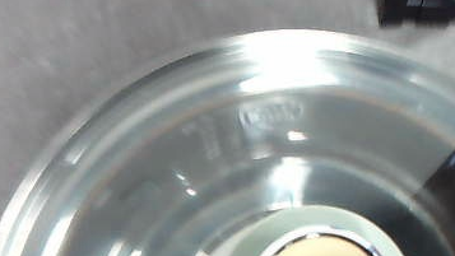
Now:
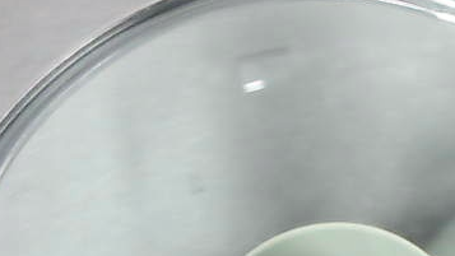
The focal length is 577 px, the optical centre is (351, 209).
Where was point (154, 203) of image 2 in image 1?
out of view
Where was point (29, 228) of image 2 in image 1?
out of view
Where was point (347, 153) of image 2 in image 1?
out of view
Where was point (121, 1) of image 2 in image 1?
out of view
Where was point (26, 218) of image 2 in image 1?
out of view
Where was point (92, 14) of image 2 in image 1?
out of view
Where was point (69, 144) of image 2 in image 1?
out of view
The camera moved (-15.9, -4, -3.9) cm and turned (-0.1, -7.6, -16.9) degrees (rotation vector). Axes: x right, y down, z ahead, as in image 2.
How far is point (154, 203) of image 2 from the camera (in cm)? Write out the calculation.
Match in image 1: out of view, so can't triangulate
Depth by eye ~ 41.3 cm
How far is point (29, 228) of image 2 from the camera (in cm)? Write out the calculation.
Match in image 1: out of view, so can't triangulate
Depth by eye ~ 40.4 cm
